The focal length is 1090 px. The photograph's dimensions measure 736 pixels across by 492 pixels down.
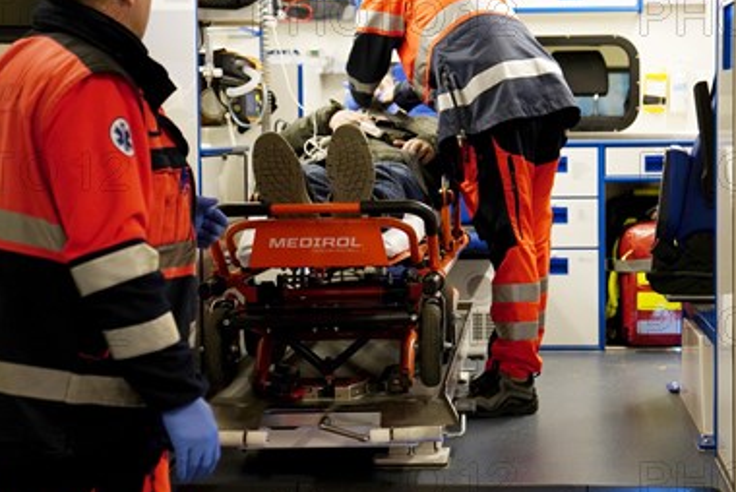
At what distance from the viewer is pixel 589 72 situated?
6445 millimetres

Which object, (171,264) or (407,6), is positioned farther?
(407,6)

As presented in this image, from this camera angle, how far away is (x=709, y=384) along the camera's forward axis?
3.62 meters

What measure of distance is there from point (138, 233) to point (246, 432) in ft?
4.66

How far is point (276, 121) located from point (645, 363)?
8.23 ft

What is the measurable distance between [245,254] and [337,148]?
0.47m

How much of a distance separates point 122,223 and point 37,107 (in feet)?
0.86

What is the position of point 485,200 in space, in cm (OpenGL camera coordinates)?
(43, 17, -397)

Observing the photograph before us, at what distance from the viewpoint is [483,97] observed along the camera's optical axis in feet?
12.7

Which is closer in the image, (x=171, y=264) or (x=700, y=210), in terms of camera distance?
(x=171, y=264)

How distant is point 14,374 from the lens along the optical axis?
2044 mm

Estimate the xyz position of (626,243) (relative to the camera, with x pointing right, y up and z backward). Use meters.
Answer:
(1.39, 0.02, -5.79)

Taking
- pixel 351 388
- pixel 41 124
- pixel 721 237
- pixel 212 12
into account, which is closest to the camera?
pixel 41 124

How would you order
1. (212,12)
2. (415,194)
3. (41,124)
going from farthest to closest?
(212,12) > (415,194) > (41,124)

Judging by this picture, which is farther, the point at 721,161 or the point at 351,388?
the point at 351,388

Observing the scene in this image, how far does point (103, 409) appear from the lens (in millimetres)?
2111

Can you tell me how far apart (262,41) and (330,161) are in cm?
249

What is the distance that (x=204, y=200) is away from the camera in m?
2.89

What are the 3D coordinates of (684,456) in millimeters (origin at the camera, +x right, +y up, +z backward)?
(1000, -665, -3403)

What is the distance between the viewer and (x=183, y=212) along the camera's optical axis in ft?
7.64

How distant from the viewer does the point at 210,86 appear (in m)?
5.18

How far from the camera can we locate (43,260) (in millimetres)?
2031

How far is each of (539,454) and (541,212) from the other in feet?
3.58
